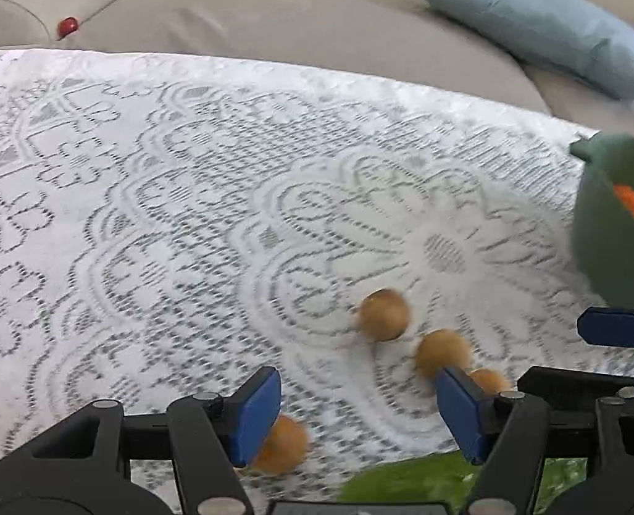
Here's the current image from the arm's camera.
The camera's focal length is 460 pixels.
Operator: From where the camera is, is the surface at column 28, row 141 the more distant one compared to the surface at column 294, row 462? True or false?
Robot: True.
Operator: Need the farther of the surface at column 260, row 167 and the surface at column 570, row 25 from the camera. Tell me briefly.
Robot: The more distant is the surface at column 570, row 25.
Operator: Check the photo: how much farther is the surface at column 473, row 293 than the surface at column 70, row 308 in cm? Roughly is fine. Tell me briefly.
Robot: 5 cm farther.
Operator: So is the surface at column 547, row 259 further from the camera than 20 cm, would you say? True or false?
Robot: True.
